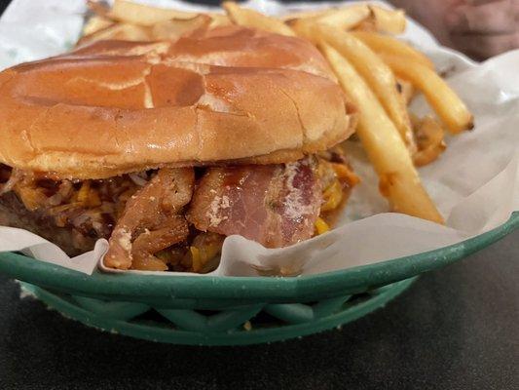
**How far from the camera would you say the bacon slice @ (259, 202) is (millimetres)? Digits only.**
279

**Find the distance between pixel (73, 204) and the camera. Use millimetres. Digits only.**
284

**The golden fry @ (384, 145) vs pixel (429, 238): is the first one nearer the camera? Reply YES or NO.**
NO

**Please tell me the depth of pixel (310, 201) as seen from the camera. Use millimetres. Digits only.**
290

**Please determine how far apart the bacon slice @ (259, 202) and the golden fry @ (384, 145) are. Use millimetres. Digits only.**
71

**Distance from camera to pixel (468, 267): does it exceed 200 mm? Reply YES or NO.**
YES

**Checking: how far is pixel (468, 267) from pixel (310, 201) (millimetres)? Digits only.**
76

